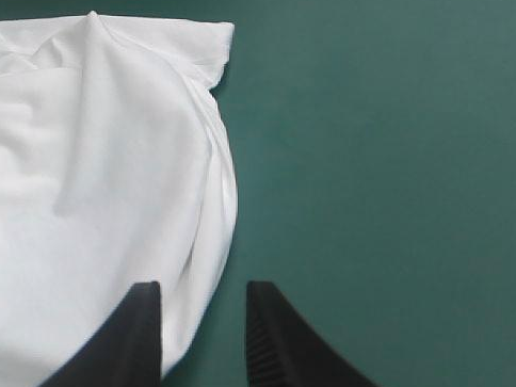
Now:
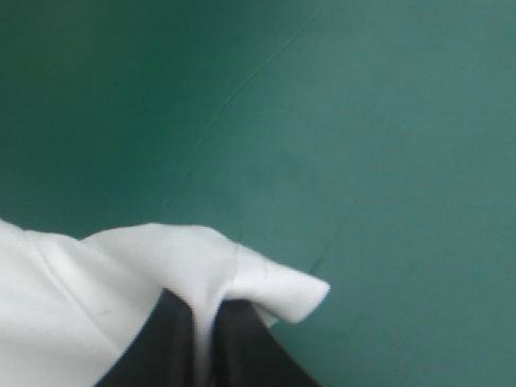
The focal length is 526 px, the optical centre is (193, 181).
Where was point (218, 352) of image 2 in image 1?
on the gripper
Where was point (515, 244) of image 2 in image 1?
[299, 230]
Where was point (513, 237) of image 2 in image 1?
[298, 227]
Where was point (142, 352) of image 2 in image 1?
on the gripper
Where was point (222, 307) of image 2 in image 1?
on the gripper
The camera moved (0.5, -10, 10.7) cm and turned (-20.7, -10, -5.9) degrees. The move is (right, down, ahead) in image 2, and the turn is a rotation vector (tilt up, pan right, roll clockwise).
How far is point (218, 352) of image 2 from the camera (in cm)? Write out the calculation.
Match in image 1: it moves with the camera, so can't triangulate
Estimated depth ~ 9.4 cm
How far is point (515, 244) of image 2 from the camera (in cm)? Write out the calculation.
Match in image 1: (299, 230)
Lens distortion: small
With the camera's turn undone = (299, 230) rotated by (20.7, 10, 5.9) degrees = (409, 51)
Shift in y = 51 - 244 = -193 px
Pixels from centre = 51 - 181 = -130 px
Depth = (focal length * move down - pixels from centre * move ahead) / shift = (526 * (-10) - (-130) * 10.7) / (-193) = (-5260 - (-1391)) / (-193) = -3869 / (-193) = 20.0 cm
